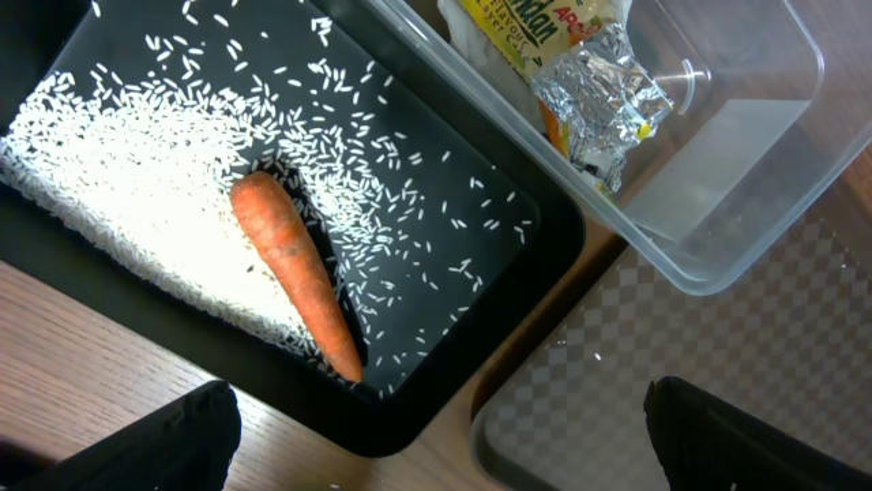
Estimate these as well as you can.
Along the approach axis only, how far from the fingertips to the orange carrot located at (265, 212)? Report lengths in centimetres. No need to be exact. 13 cm
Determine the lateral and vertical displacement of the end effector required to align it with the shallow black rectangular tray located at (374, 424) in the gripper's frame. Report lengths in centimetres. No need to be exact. Left 4 cm, down 15 cm
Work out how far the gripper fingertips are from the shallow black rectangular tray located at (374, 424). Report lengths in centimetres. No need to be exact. 21 cm
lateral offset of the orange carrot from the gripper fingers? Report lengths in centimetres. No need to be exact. Left 9 cm
